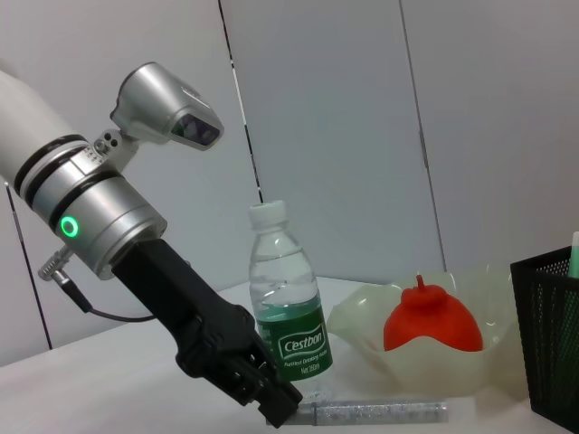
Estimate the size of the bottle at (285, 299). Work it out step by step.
Real span ≈ 14.8 cm
Edges: (266, 203), (301, 379)
Span in the image = √((301 - 266)² + (379 - 203)²) = 179 px
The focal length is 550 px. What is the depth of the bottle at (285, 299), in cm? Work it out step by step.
Distance from the camera = focal length · real span / span in the image = 550 · 14.8 / 179 = 45.5 cm
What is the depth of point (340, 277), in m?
0.893
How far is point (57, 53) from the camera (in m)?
0.837
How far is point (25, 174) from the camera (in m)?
0.374
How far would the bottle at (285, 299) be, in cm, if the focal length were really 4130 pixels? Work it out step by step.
Distance from the camera = focal length · real span / span in the image = 4130 · 14.8 / 179 = 341.5 cm
